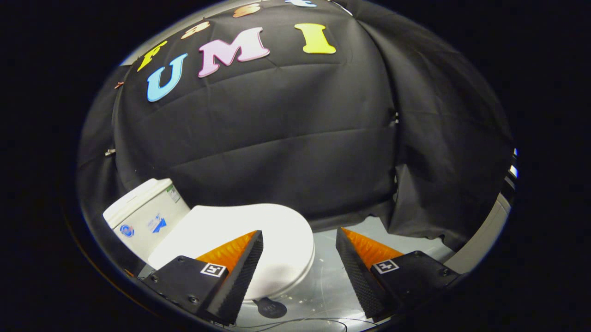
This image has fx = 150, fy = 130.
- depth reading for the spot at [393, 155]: 72.2 centimeters.
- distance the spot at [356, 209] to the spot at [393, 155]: 42.3 centimeters.
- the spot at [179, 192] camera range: 66.0 centimeters.
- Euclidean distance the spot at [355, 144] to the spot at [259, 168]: 47.0 centimeters.
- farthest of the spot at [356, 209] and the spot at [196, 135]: The spot at [356, 209].
